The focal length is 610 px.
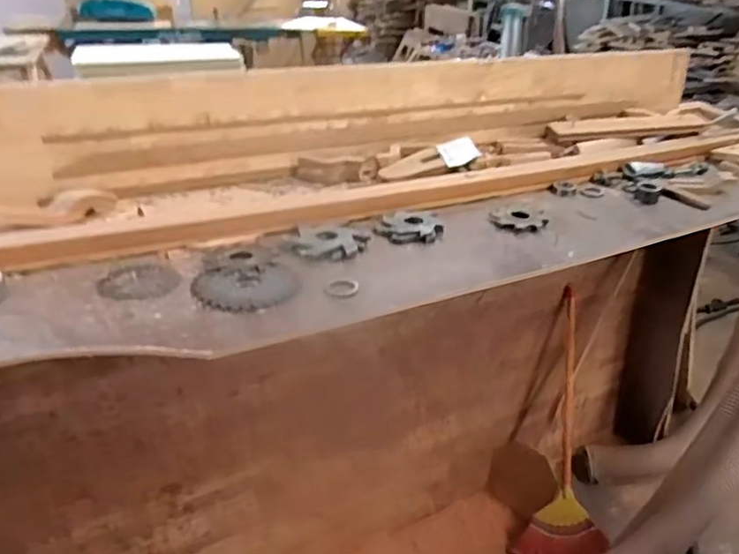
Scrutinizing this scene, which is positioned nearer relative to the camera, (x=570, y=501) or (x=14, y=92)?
(x=14, y=92)

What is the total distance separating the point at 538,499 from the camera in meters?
1.92

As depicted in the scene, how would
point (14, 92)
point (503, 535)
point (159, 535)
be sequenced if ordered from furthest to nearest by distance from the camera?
point (503, 535) > point (159, 535) > point (14, 92)

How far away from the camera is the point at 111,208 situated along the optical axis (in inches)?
43.99

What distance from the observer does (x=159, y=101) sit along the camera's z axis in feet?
3.82

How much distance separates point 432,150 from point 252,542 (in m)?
1.22

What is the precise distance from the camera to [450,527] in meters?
1.91

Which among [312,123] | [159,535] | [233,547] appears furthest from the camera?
[233,547]

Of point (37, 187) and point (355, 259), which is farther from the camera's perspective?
point (37, 187)

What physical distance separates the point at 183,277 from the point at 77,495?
81.9cm

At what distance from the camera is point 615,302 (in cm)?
206.8

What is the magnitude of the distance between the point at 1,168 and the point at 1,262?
0.23 m

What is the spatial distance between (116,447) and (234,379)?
0.973ft

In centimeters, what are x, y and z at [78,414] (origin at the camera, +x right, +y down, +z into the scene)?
(-62.4, 30.5, 139.6)

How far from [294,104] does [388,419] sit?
0.96m

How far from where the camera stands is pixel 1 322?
83.0cm

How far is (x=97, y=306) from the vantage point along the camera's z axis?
0.86m

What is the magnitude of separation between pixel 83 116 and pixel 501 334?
125.6 centimetres

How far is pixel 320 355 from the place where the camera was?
162.4 cm

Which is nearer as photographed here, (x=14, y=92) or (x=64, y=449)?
(x=14, y=92)

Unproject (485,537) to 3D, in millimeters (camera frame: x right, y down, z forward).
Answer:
(388, 875, 1922)

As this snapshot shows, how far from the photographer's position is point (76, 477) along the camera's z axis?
143.0 cm

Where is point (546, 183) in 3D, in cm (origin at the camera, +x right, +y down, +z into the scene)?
(38.6, -20.0, 130.1)
